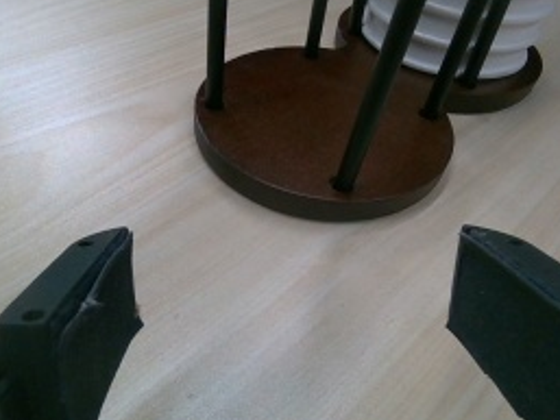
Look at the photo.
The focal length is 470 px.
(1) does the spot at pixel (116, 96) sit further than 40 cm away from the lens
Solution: No.
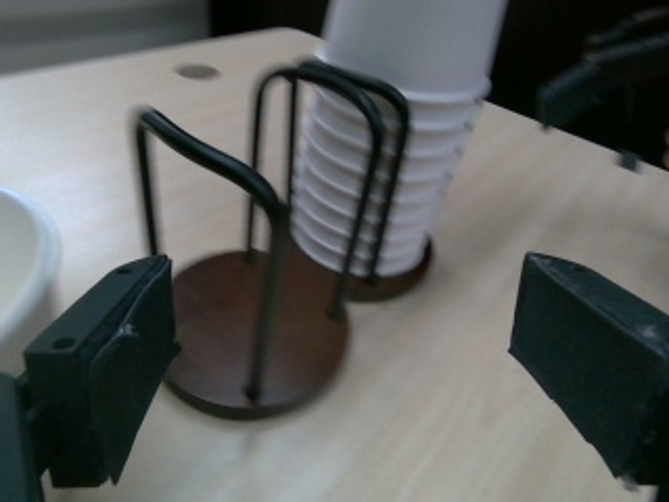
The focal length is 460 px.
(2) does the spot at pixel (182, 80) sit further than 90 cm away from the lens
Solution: No.
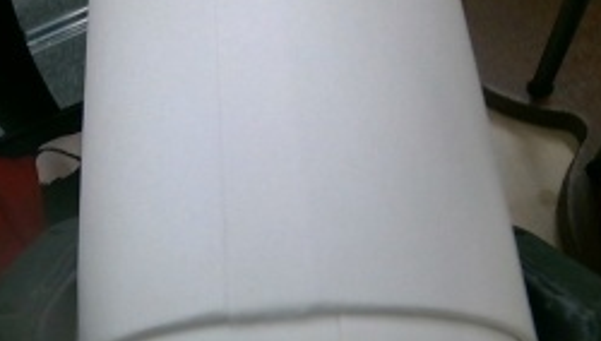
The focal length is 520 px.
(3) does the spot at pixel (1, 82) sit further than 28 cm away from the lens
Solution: Yes.
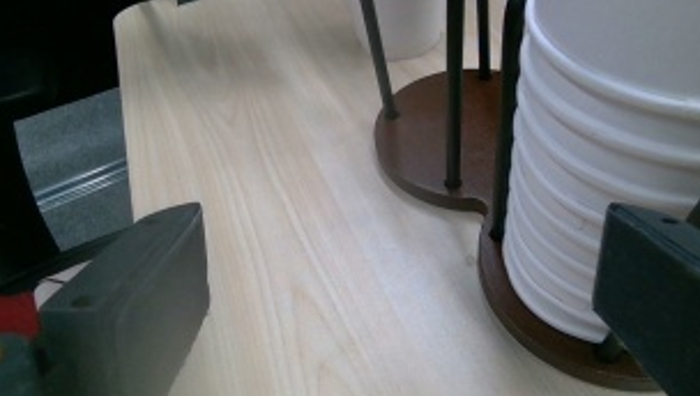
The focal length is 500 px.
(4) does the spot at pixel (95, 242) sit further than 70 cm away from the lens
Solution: No.
